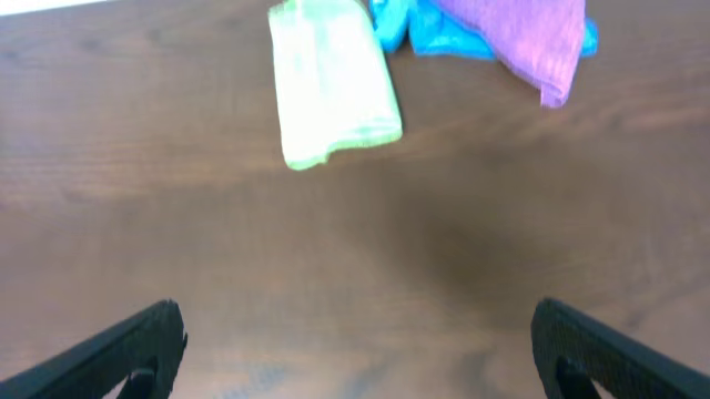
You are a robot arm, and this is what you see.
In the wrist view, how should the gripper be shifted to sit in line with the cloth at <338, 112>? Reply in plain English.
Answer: Shift it 0.015 m left and 0.000 m up.
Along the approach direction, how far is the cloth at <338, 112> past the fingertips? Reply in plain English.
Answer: That'd be 0.287 m.
